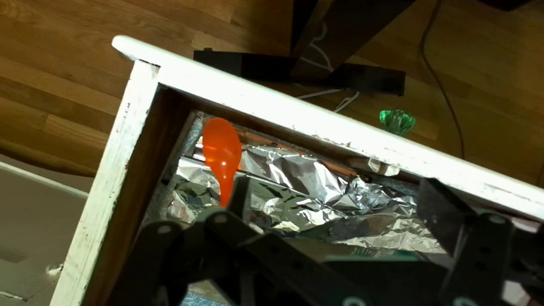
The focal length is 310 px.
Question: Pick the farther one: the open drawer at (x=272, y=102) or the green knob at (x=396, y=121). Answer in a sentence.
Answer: My answer is the green knob.

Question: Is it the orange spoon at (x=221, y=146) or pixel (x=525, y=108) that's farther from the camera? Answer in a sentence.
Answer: The more distant is pixel (x=525, y=108).

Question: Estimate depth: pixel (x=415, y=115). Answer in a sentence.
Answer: I'd estimate 102 cm.

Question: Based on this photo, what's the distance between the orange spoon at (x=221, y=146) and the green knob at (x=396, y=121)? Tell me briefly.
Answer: Roughly 15 cm.

